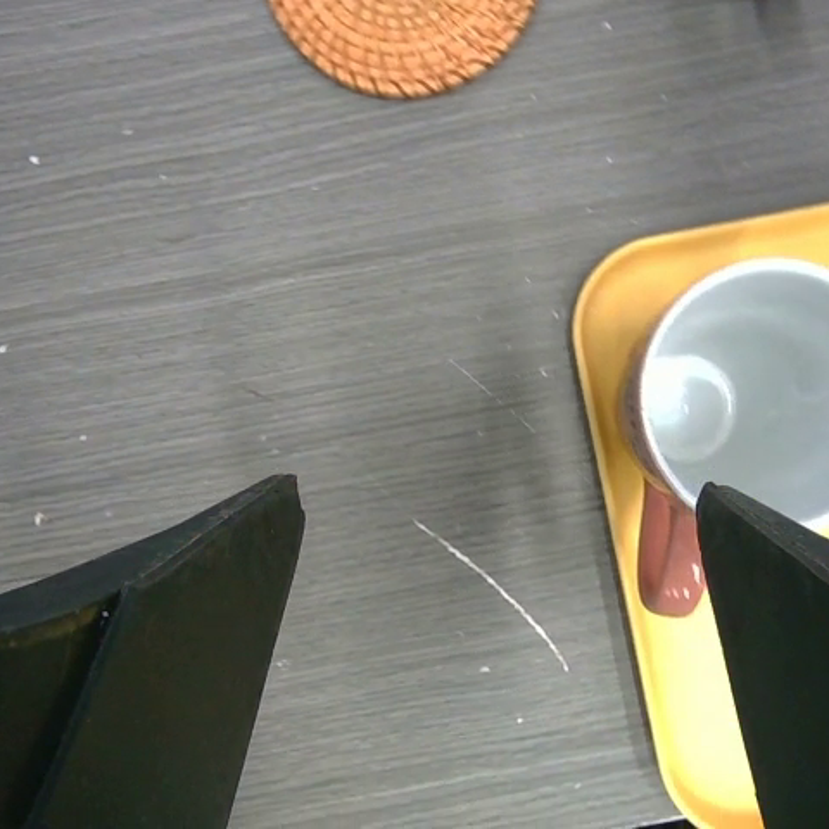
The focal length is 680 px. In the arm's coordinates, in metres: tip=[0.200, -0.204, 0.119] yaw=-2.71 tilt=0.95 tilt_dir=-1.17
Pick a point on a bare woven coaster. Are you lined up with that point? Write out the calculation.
Bare woven coaster: at (382, 47)
Going straight down, the gripper lands at: (487, 480)
Offset right in the picture ≈ -0.042 m
Offset up in the picture ≈ 0.162 m
Picture right, in the arm's axes = (cos(yaw), sin(yaw)) = (cos(-2.71), sin(-2.71)) = (-0.908, -0.418)
Picture up, in the arm's axes = (-sin(yaw), cos(yaw)) = (0.418, -0.908)
Move = offset right × picture right + offset up × picture up = -0.042 × (-0.908, -0.418) + 0.162 × (0.418, -0.908) = (0.106, -0.130) m
Goal = tip + move = (0.200, -0.204) + (0.106, -0.130) = (0.306, -0.334) m
Distance to move = √(0.106² + (-0.130)²) = 0.168 m
Lined up (within 0.02 m)? 0.168 ≥ 0.02, so no
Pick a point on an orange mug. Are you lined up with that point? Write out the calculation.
Orange mug: at (767, 387)
Going straight down, the gripper lands at: (487, 480)
Offset right in the picture ≈ 0.092 m
Offset up in the picture ≈ 0.032 m
Picture right, in the arm's axes = (cos(yaw), sin(yaw)) = (cos(-2.71), sin(-2.71)) = (-0.908, -0.418)
Picture up, in the arm's axes = (-sin(yaw), cos(yaw)) = (0.418, -0.908)
Move = offset right × picture right + offset up × picture up = 0.092 × (-0.908, -0.418) + 0.032 × (0.418, -0.908) = (-0.070, -0.068) m
Goal = tip + move = (0.200, -0.204) + (-0.070, -0.068) = (0.130, -0.272) m
Distance to move = √((-0.070)² + (-0.068)²) = 0.098 m
Lined up (within 0.02 m)? 0.098 ≥ 0.02, so no
